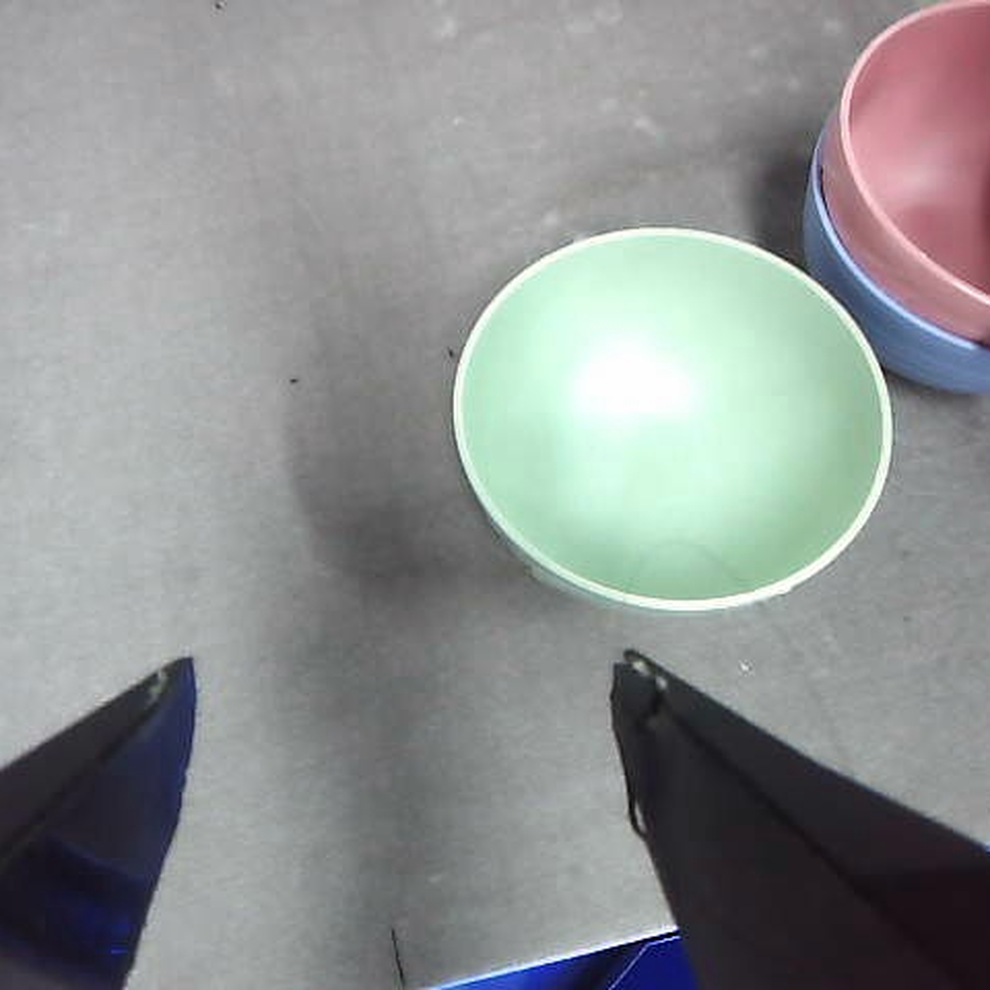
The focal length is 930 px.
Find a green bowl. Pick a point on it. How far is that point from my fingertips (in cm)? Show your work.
Where the fingertips would meet: pixel (407, 685), depth ≈ 13.3 cm
Green bowl: pixel (673, 411), depth ≈ 39.5 cm
Forward = object depth − fingertip depth = 39.5 − 13.3 = 26.2 cm
Right of the fingertips ≈ 11.2 cm
Down from the fingertips ≈ -6.3 cm
Total distance = √(forward² + right² + down²) = √(26.2² + 11.2² + (-6.3)²) = 29.2 cm
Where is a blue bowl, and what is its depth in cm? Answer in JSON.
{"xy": [912, 345], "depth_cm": 34.6}
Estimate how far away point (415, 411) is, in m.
0.42
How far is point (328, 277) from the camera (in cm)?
44.5
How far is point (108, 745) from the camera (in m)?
0.10
